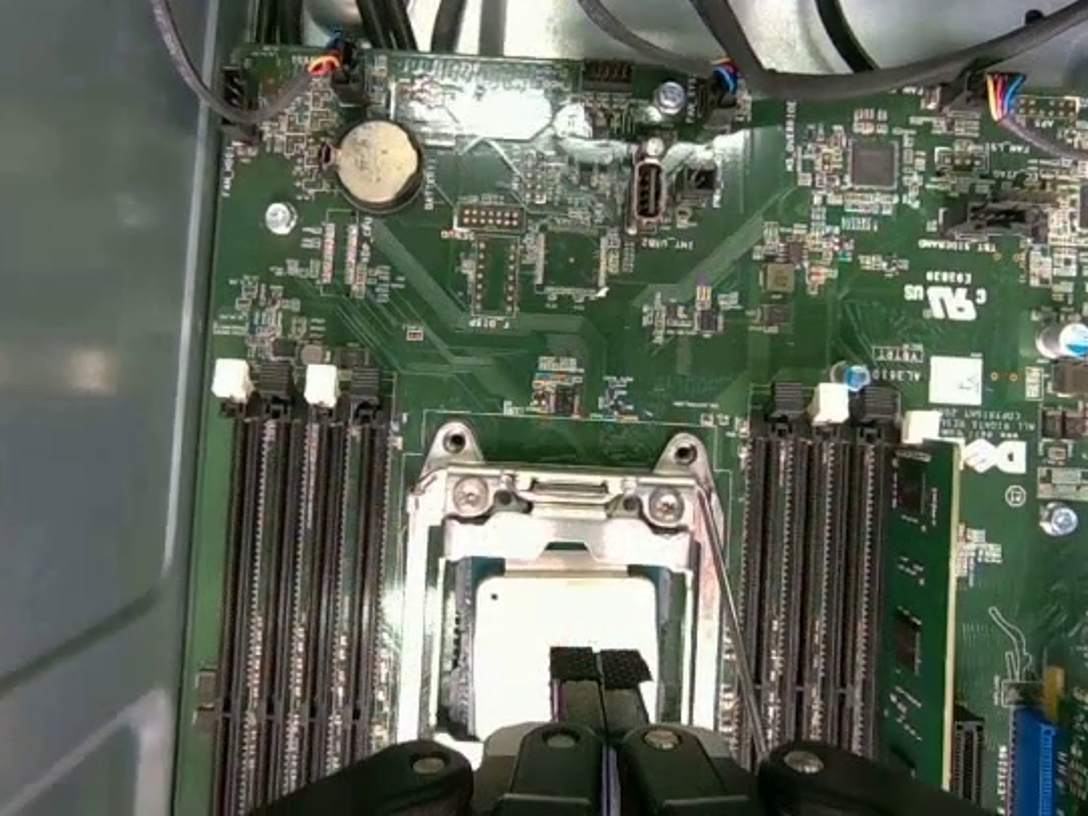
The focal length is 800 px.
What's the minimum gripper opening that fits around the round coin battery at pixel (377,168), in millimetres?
22 millimetres
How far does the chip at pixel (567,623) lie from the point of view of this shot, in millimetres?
184 millimetres
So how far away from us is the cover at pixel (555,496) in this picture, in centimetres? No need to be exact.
19 centimetres
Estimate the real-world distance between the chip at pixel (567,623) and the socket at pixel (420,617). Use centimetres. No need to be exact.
4 centimetres
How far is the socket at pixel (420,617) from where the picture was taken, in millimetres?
191 millimetres
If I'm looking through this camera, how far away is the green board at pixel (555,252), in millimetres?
197 millimetres
